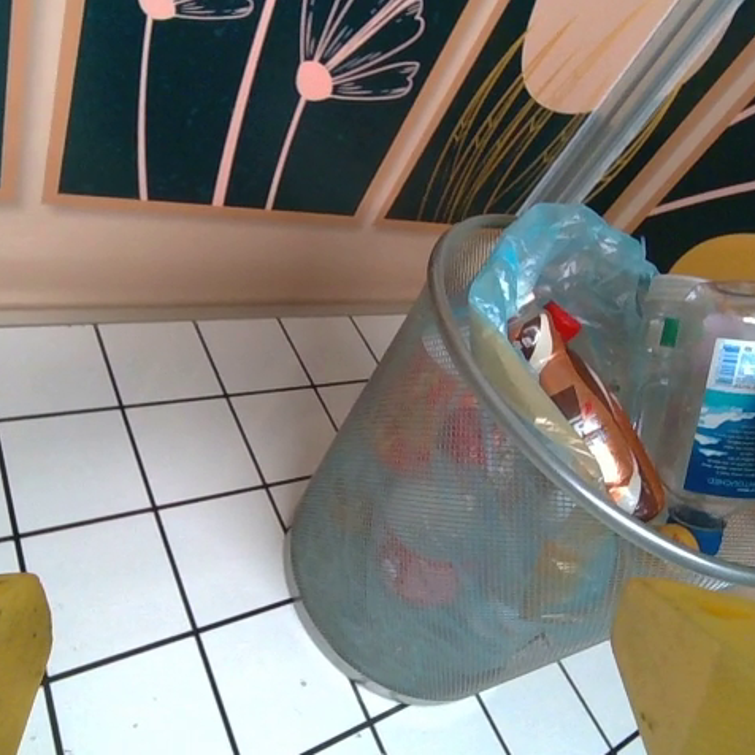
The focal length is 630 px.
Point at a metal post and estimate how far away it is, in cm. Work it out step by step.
Pixel: (643, 105)
Opposite edges: (612, 86), (651, 116)
Apparent size = √((651 − 612)² + (116 − 86)²) = 49 px
Real size ≈ 5.4 cm
Distance = focal length × real size ÷ apparent size = 630 × 5.4 ÷ 49 = 69.4 cm
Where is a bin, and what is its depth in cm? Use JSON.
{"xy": [452, 535], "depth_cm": 33.9}
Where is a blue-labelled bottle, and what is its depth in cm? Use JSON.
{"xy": [730, 392], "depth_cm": 32.8}
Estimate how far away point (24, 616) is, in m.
0.087
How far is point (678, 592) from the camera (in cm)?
8.3
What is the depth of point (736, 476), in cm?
33.8
